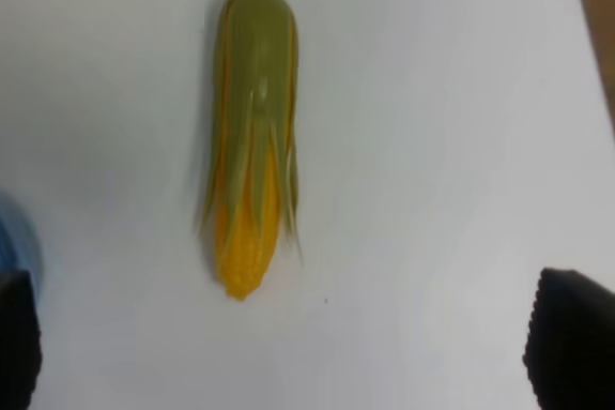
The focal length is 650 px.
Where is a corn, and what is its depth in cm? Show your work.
Location: (254, 121)
Edge pixels: (212, 131), (294, 133)
Size in pixels = √((294 − 212)² + (133 − 131)²) = 82 px
Actual size ≈ 4.9 cm
Depth = focal length × actual size ÷ size in pixels = 650 × 4.9 ÷ 82 = 38.8 cm
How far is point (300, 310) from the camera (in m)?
0.395
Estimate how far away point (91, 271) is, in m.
0.394
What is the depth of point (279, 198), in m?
0.368
